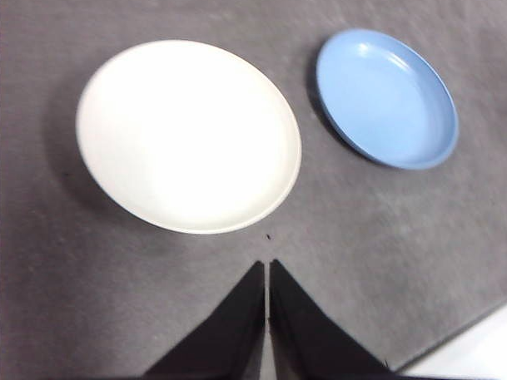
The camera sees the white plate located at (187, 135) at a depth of 367 mm.
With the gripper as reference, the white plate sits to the left.
